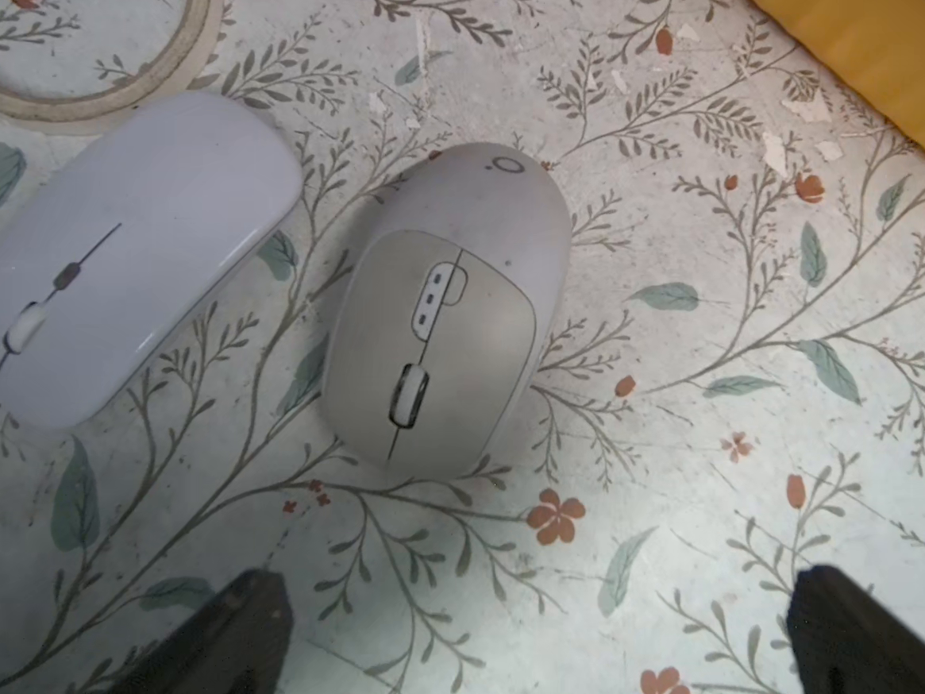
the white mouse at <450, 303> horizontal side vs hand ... left
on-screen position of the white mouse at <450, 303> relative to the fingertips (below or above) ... above
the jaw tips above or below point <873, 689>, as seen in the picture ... above
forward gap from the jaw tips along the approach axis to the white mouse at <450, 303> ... 2.8 in
